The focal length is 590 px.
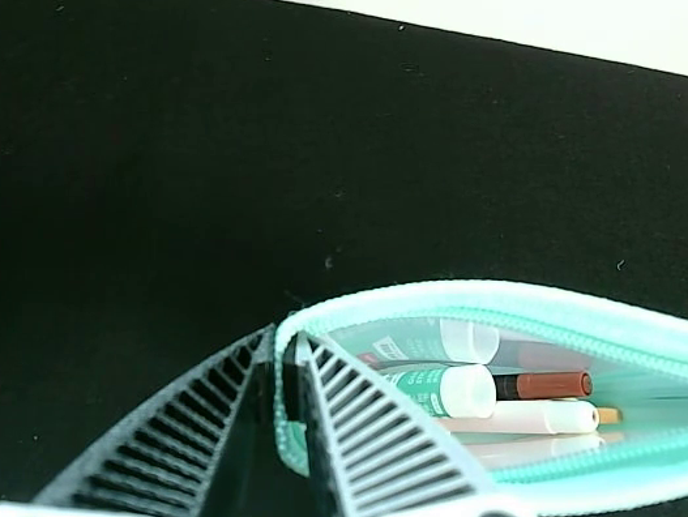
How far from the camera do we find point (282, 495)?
0.240 metres

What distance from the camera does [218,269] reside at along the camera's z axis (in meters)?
0.260

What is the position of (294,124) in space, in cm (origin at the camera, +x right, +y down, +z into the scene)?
(-2.3, -6.2, 27.3)

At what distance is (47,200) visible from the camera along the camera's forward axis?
253 mm

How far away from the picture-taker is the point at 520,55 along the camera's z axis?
29.2cm

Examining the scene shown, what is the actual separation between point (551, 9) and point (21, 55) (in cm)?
25.1

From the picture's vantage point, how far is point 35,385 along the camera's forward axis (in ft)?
0.800

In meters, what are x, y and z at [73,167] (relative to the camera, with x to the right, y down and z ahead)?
(-0.119, -0.040, 0.257)

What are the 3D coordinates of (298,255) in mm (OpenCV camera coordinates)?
(-21, -1, 266)

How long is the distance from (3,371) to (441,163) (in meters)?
0.212

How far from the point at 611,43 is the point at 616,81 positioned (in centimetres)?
2.0

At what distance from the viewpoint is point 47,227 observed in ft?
0.827

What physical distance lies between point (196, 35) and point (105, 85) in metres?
0.047

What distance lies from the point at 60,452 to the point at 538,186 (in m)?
0.242

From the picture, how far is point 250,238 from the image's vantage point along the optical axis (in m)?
0.264

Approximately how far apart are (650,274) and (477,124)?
10.8 cm

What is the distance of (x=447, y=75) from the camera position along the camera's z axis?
286 millimetres

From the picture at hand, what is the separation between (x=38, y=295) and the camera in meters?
0.248
